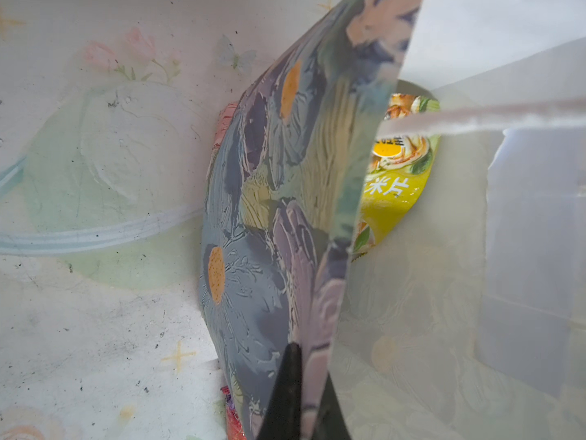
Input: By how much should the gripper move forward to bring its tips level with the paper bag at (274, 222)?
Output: around 3.1 cm
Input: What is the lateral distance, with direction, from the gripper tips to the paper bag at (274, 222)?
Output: left 1.4 cm
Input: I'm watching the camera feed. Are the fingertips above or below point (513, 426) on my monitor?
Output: above
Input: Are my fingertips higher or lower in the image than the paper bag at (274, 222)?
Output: lower
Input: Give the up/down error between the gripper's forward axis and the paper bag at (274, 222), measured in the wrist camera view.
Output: up 3.5 cm
